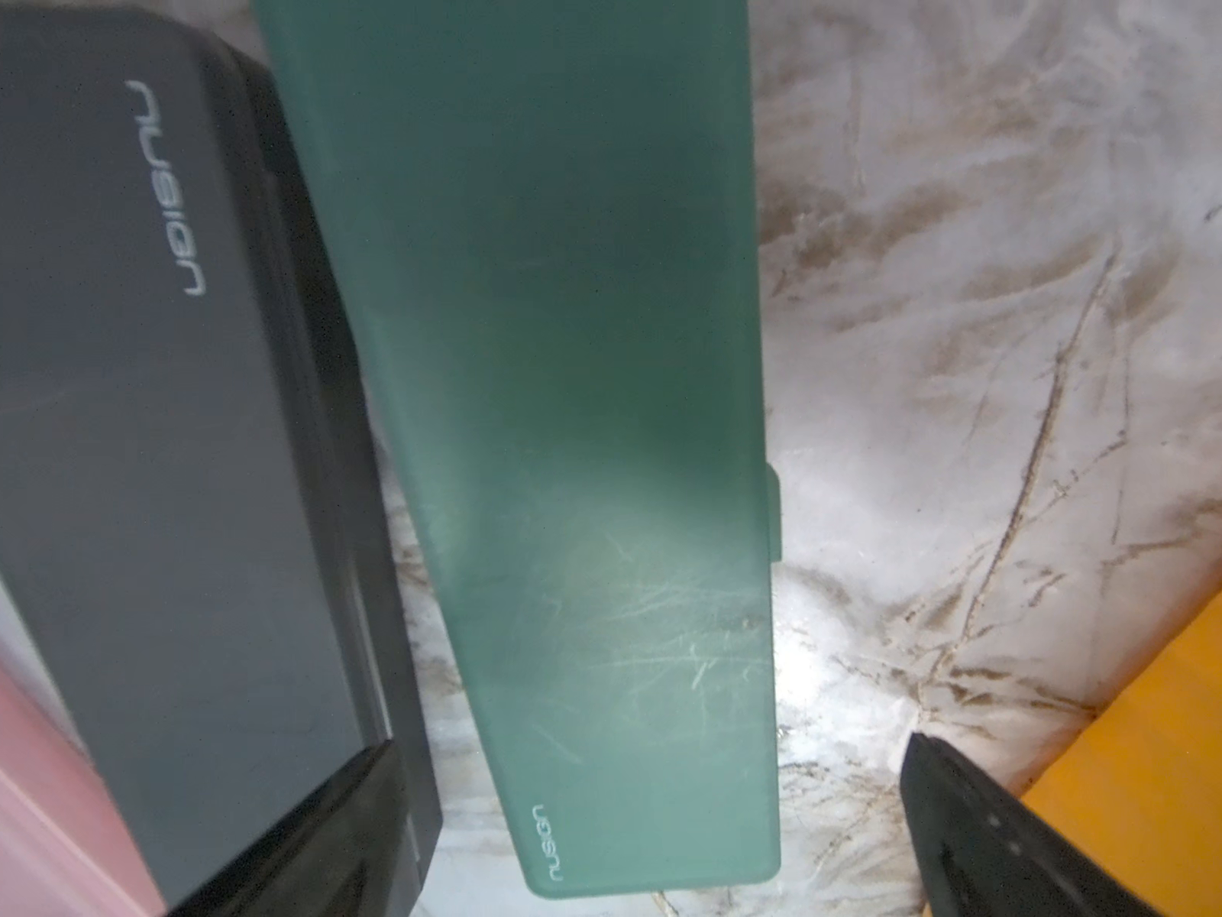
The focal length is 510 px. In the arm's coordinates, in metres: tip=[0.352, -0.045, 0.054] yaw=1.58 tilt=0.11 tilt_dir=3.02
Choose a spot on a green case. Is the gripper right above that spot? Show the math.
Green case: pixel (528, 157)
Going straight down, the gripper lands at: (653, 688)
Offset right in the image ≈ -0.019 m
Offset up in the image ≈ 0.095 m
Image right, in the arm's axes = (cos(yaw), sin(yaw)) = (cos(1.58), sin(1.58)) = (-0.009, 1.000)
Image up, in the arm's axes = (-sin(yaw), cos(yaw)) = (-1.000, -0.009)
Move = offset right × image right + offset up × image up = -0.019 × (-0.009, 1.000) + 0.095 × (-1.000, -0.009) = (-0.095, -0.020) m
Target = tip + move = (0.352, -0.045) + (-0.095, -0.020) = (0.257, -0.065) m
Distance to move = √((-0.095)² + (-0.020)²) = 0.097 m
Lined up (within 0.02 m)? 0.097 ≥ 0.02, so no
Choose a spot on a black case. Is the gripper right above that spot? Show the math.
Black case: pixel (151, 422)
Going straight down, the gripper lands at: (653, 688)
Offset right in the image ≈ -0.089 m
Offset up in the image ≈ 0.058 m
Image right, in the arm's axes = (cos(yaw), sin(yaw)) = (cos(1.58), sin(1.58)) = (-0.009, 1.000)
Image up, in the arm's axes = (-sin(yaw), cos(yaw)) = (-1.000, -0.009)
Move = offset right × image right + offset up × image up = -0.089 × (-0.009, 1.000) + 0.058 × (-1.000, -0.009) = (-0.057, -0.090) m
Target = tip + move = (0.352, -0.045) + (-0.057, -0.090) = (0.295, -0.135) m
Distance to move = √((-0.057)² + (-0.090)²) = 0.107 m
Lined up (within 0.02 m)? 0.107 ≥ 0.02, so no
